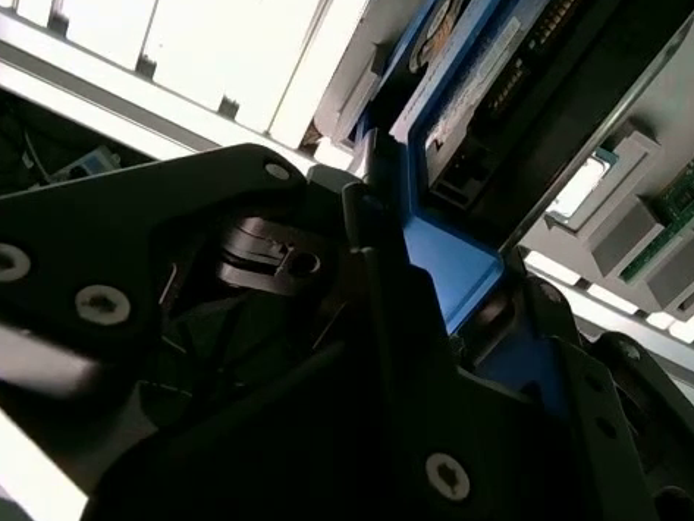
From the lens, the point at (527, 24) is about 4.4 inches away.
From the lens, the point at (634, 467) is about 3.2 inches away.
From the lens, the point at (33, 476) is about 2.6 inches away.
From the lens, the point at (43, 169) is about 48.7 inches away.
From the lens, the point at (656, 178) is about 10.0 inches away.
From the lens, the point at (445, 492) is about 2.5 inches away.
